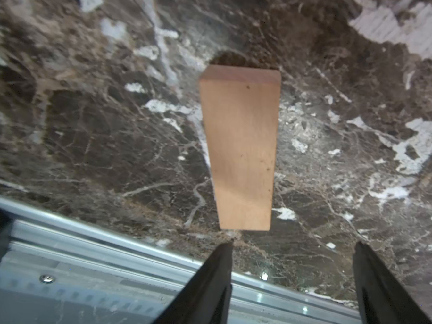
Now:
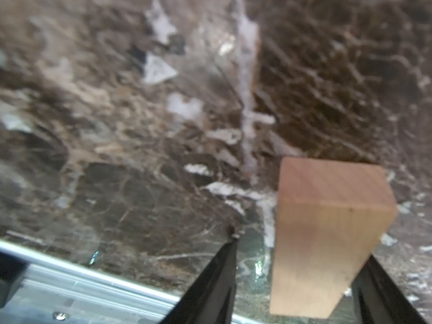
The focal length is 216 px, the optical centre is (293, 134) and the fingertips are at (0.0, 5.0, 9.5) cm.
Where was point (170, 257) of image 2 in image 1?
[134, 192]
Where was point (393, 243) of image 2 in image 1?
[306, 150]
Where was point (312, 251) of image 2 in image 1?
[233, 136]
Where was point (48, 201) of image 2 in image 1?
[25, 137]
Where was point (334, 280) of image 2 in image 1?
[259, 173]
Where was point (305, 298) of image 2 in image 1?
[245, 208]
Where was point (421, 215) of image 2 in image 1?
[314, 115]
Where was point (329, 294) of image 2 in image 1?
[262, 196]
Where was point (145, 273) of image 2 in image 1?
[118, 217]
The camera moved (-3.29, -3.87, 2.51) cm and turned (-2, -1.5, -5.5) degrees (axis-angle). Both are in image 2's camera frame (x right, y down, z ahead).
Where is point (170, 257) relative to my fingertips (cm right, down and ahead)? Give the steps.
Match in image 1: (134, 192)
Lens distortion: small
With the camera's turn undone = (134, 192) rotated by (2, 1.5, 5.5) degrees = (139, 168)
Disparity in y = 168 − 257 = -89 px
Pixels from centre = 168 − 134 = 34 px
Depth = (focal length × move down − pixels from centre × move ahead) ÷ disparity = (216 × (-3.87) − 34 × 2.51) ÷ (-89) = (-835.92 − 85.34) ÷ (-89) = -921.26 ÷ (-89) = 10.4 cm
Right of the camera ≈ -6.0 cm
Down from the camera ≈ 5.6 cm
Offset = (right, down, depth) − fingertips = (-6.0, 5.6, 10.4) − (0.0, 5.0, 9.5) = (-6.0, 0.6, 0.9) cm
Would the fingertips close on that exact spot? no
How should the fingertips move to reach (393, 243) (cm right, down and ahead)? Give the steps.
Match in image 1: (306, 150)
Lens distortion: small
With the camera's turn undone = (306, 150) rotated by (2, 1.5, 5.5) degrees = (310, 144)
Disparity in y = 144 − 243 = -99 px
Pixels from centre = 144 − 134 = 10 px
Depth = (focal length × move down − pixels from centre × move ahead) ÷ disparity = (216 × (-3.87) − 10 × 2.51) ÷ (-99) = (-835.92 − 25.1) ÷ (-99) = -861.02 ÷ (-99) = 8.7 cm
Right of the camera ≈ 4.1 cm
Down from the camera ≈ 4.1 cm
Offset = (right, down, depth) − fingertips = (4.1, 4.1, 8.7) − (0.0, 5.0, 9.5) = (4.1, -0.9, -0.8) cm
Would the fingertips close on that exact spot? maybe
